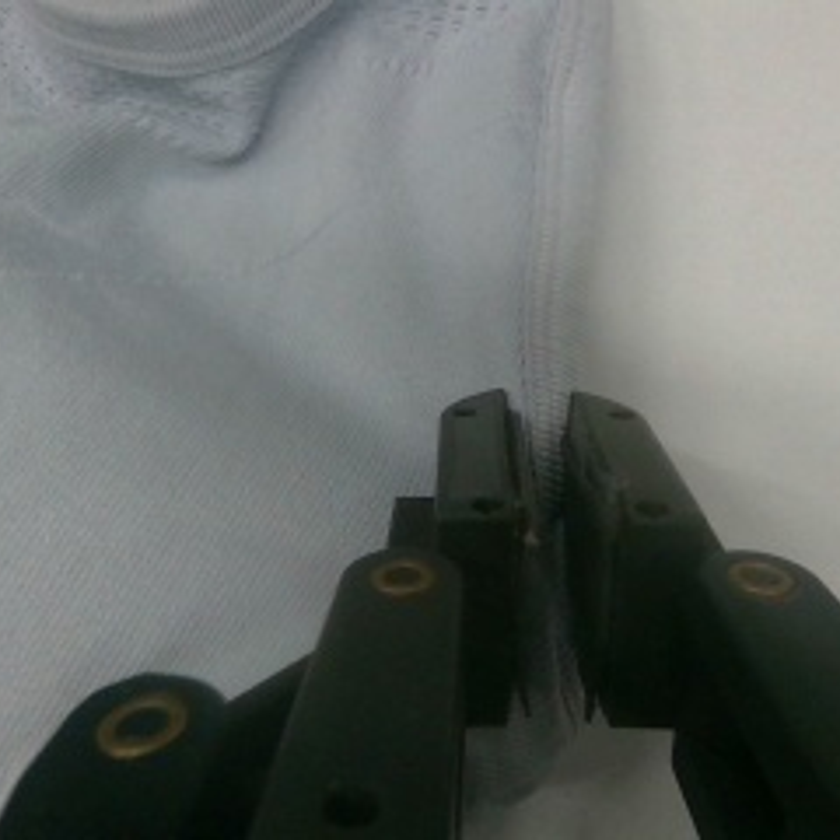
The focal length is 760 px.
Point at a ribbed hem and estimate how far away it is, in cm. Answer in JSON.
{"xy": [155, 36], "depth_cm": 14.8}
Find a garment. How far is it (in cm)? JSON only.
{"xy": [138, 253], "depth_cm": 14.4}
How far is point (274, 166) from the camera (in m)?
0.153
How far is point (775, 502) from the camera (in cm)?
13.3
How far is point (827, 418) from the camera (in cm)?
13.9
